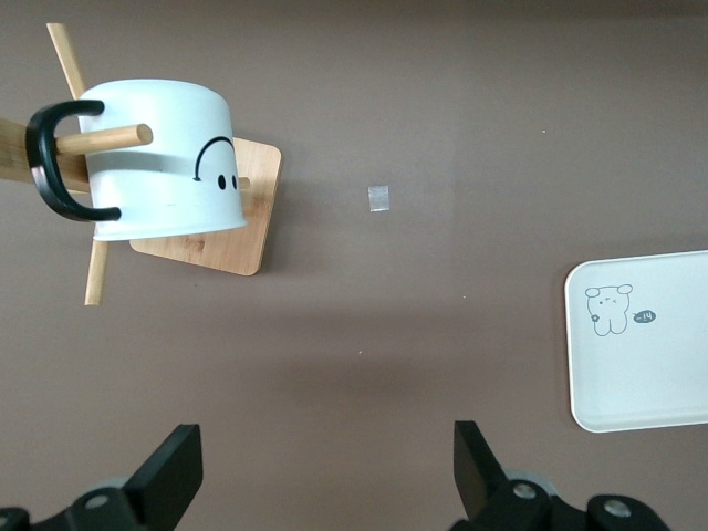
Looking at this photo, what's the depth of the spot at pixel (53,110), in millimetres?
approx. 212 mm
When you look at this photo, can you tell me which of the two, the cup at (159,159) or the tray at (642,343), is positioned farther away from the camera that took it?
the tray
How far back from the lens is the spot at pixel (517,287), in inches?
approx. 21.1 in
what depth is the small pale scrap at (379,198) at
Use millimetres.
approx. 529 mm
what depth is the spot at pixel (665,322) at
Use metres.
approx. 0.539 m
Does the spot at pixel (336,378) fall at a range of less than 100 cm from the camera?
yep
